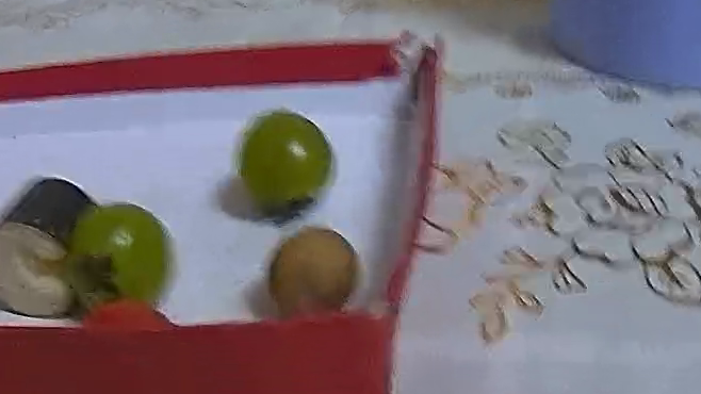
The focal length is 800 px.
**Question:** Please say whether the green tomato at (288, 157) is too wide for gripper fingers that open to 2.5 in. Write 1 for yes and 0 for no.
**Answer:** 0

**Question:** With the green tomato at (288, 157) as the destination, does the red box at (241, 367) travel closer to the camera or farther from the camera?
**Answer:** farther

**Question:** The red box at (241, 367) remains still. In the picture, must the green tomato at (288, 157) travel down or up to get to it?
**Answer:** down

